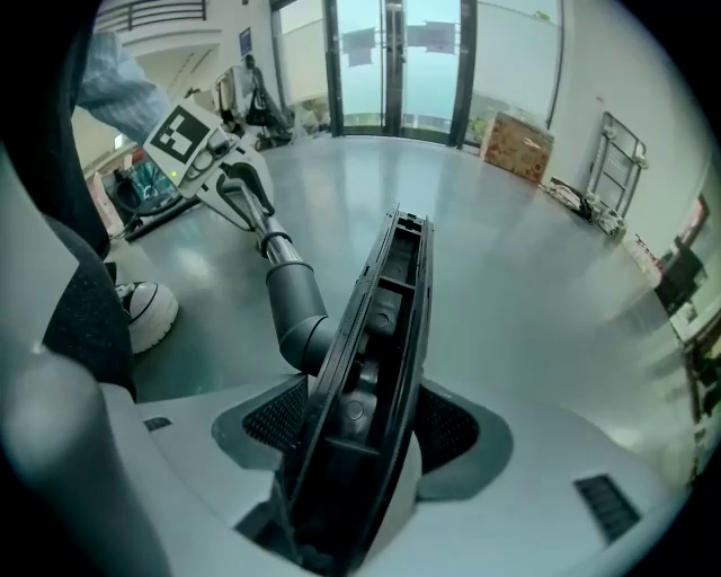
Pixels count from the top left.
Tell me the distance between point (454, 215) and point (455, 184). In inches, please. 11.7
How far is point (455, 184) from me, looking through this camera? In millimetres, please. 498
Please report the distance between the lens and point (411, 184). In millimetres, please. 454
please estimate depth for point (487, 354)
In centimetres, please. 14.9
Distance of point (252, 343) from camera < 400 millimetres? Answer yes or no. yes
